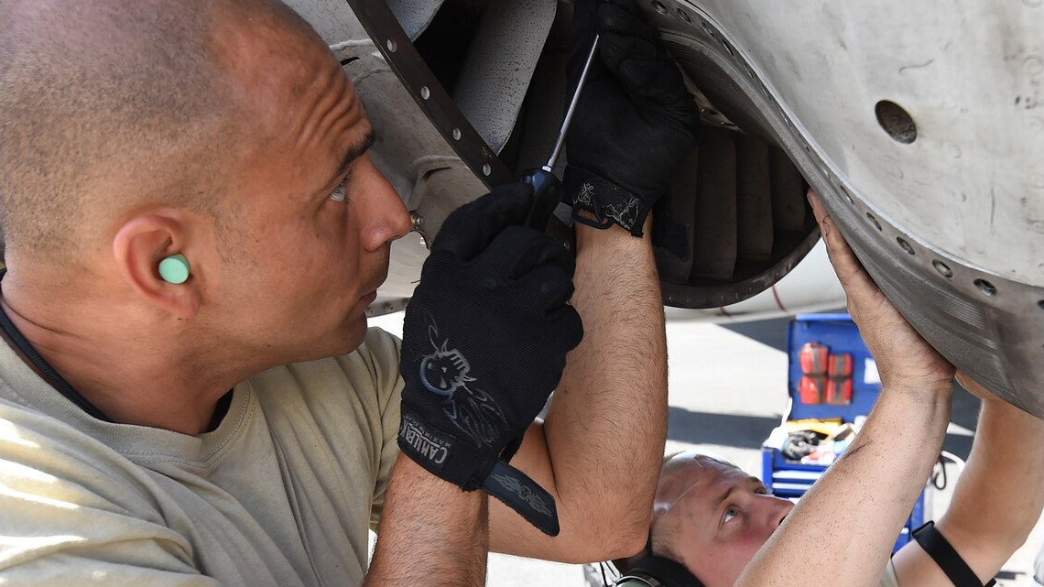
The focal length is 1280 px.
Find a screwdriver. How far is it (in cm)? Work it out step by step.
Pixel: (552, 168)
Edge pixels: (532, 225), (596, 33)
Size in the image = √((596 - 532)² + (225 - 33)²) = 202 px
Real size ≈ 14.3 cm
Distance = focal length · real size / size in the image = 1280 · 14.3 / 202 = 90.6 cm
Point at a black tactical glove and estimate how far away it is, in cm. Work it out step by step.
Pixel: (484, 348)
Edge pixels: (473, 487), (503, 187)
Size in the image = √((503 - 473)² + (487 - 187)²) = 301 px
Real size ≈ 19.8 cm
Distance = focal length · real size / size in the image = 1280 · 19.8 / 301 = 84.2 cm
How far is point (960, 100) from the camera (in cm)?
62.1
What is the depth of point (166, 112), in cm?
73.8
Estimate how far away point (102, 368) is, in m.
0.811
